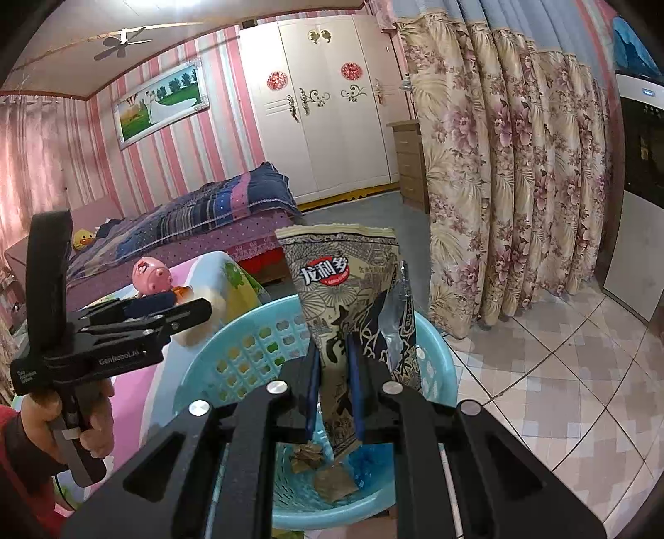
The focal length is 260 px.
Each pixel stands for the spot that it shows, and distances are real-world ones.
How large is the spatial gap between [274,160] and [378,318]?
247.3cm

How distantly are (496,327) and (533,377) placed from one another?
0.801ft

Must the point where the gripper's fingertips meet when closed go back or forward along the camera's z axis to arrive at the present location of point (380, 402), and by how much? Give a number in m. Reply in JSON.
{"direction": "back", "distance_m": 0.057}

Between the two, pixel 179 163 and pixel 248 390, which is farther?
pixel 179 163

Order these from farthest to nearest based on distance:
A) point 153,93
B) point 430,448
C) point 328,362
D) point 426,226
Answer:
point 153,93
point 426,226
point 328,362
point 430,448

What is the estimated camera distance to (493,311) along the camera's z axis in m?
0.703

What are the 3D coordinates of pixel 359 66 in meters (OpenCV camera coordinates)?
(0.274, -2.111, 1.985)

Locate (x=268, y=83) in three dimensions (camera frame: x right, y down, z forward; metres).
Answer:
(-0.612, -1.808, 1.897)

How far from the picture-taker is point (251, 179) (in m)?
1.443

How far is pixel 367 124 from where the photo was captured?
7.493ft

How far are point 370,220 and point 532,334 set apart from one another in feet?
4.853

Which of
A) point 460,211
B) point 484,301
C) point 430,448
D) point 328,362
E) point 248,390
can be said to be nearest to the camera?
point 430,448

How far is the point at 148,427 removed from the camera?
0.561 ft

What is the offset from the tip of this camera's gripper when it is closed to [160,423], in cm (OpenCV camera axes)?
(-17.2, 11.4, 4.7)

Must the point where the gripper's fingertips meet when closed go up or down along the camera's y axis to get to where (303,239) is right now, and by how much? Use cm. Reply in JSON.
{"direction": "up", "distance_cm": 5.1}

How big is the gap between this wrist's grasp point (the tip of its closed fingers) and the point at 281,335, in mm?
192

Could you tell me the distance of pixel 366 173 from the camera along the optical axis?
252.1cm

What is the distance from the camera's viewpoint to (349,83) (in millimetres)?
2057

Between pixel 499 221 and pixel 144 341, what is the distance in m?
0.729

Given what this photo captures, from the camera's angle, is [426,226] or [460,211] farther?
[426,226]

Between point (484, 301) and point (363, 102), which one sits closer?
point (484, 301)

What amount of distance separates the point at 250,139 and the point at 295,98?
863mm

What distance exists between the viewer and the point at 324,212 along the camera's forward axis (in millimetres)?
2358

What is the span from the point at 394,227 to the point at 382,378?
5.767 feet

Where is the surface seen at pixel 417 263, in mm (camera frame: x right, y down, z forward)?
(439, -48, 1282)

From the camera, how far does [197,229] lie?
1.077m

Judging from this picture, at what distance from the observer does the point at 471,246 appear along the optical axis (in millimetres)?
563
